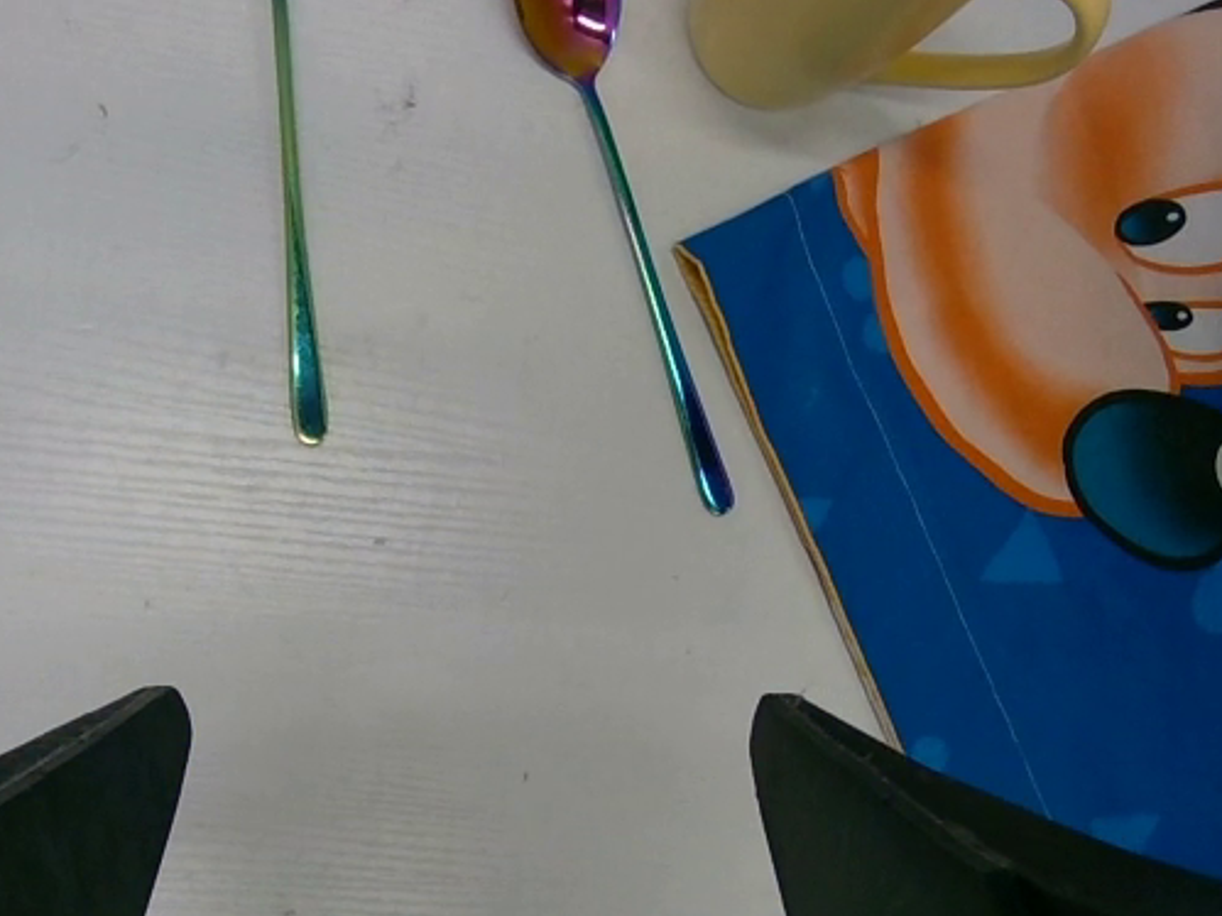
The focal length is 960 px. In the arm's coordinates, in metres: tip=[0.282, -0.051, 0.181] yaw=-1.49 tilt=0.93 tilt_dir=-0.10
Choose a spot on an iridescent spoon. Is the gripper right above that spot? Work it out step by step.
Iridescent spoon: at (554, 35)
Going straight down, the gripper lands at: (367, 667)
Gap right in the picture ≈ 0.056 m
Gap up in the picture ≈ 0.207 m
Picture right, in the arm's axes = (cos(yaw), sin(yaw)) = (cos(-1.49), sin(-1.49)) = (0.081, -0.997)
Picture up, in the arm's axes = (-sin(yaw), cos(yaw)) = (0.997, 0.081)
Move = gap right × picture right + gap up × picture up = 0.056 × (0.081, -0.997) + 0.207 × (0.997, 0.081) = (0.211, -0.039) m
New position = tip + move = (0.282, -0.051) + (0.211, -0.039) = (0.493, -0.090) m
Distance to move = √(0.211² + (-0.039)²) = 0.215 m
Lined up (within 0.02 m)? 0.215 ≥ 0.02, so no
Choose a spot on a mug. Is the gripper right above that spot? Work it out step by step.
Mug: at (772, 52)
Going straight down, the gripper lands at: (367, 667)
Gap right in the picture ≈ 0.119 m
Gap up in the picture ≈ 0.194 m
Picture right, in the arm's axes = (cos(yaw), sin(yaw)) = (cos(-1.49), sin(-1.49)) = (0.081, -0.997)
Picture up, in the arm's axes = (-sin(yaw), cos(yaw)) = (0.997, 0.081)
Move = gap right × picture right + gap up × picture up = 0.119 × (0.081, -0.997) + 0.194 × (0.997, 0.081) = (0.203, -0.103) m
New position = tip + move = (0.282, -0.051) + (0.203, -0.103) = (0.485, -0.154) m
Distance to move = √(0.203² + (-0.103)²) = 0.228 m
Lined up (within 0.02 m)? 0.228 ≥ 0.02, so no
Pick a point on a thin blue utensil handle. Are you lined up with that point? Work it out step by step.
Thin blue utensil handle: at (706, 464)
Going straight down, the gripper lands at: (367, 667)
Gap right in the picture ≈ 0.115 m
Gap up in the picture ≈ 0.071 m
Picture right, in the arm's axes = (cos(yaw), sin(yaw)) = (cos(-1.49), sin(-1.49)) = (0.081, -0.997)
Picture up, in the arm's axes = (-sin(yaw), cos(yaw)) = (0.997, 0.081)
Move = gap right × picture right + gap up × picture up = 0.115 × (0.081, -0.997) + 0.071 × (0.997, 0.081) = (0.080, -0.109) m
New position = tip + move = (0.282, -0.051) + (0.080, -0.109) = (0.362, -0.160) m
Distance to move = √(0.080² + (-0.109)²) = 0.135 m
Lined up (within 0.02 m)? 0.135 ≥ 0.02, so no
